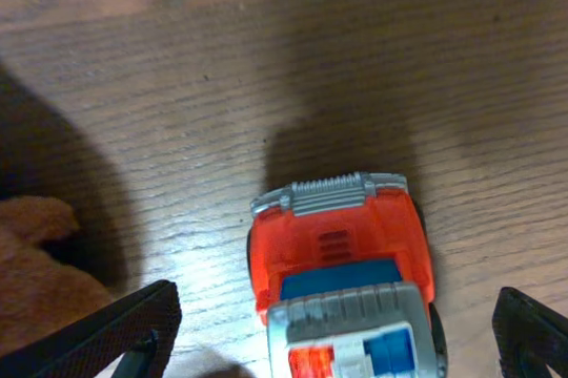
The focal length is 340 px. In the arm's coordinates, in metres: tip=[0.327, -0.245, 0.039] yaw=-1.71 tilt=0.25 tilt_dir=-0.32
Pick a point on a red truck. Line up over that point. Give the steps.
Red truck: pixel (340, 263)
Spot straight below the gripper: (330, 312)
Offset right in the picture: about 0.003 m
Offset up in the picture: about 0.013 m
Picture right, in the arm's axes = (cos(yaw), sin(yaw)) = (cos(-1.71), sin(-1.71)) = (-0.139, -0.990)
Picture up, in the arm's axes = (-sin(yaw), cos(yaw)) = (0.990, -0.139)
Move = offset right * picture right + offset up * picture up = 0.003 * (-0.139, -0.990) + 0.013 * (0.990, -0.139) = (0.012, -0.005) m
Goal = tip + move = (0.327, -0.245) + (0.012, -0.005) = (0.339, -0.250) m
Length of the move = sqrt(0.012^2 + (-0.005)^2) = 0.013 m
Lined up before moving (within 0.02 m)? 0.013 < 0.02, so yes
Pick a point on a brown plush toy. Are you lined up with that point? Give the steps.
Brown plush toy: pixel (40, 273)
Spot straight below the gripper: (330, 312)
Offset right in the picture: about -0.100 m
Offset up in the picture: about 0.000 m
Picture right, in the arm's axes = (cos(yaw), sin(yaw)) = (cos(-1.71), sin(-1.71)) = (-0.139, -0.990)
Picture up, in the arm's axes = (-sin(yaw), cos(yaw)) = (0.990, -0.139)
Move = offset right * picture right + offset up * picture up = -0.100 * (-0.139, -0.990) + 0.000 * (0.990, -0.139) = (0.014, 0.099) m
Goal = tip + move = (0.327, -0.245) + (0.014, 0.099) = (0.341, -0.146) m
Length of the move = sqrt(0.014^2 + 0.099^2) = 0.100 m
Lined up (within 0.02 m)? 0.100 >= 0.02, so no
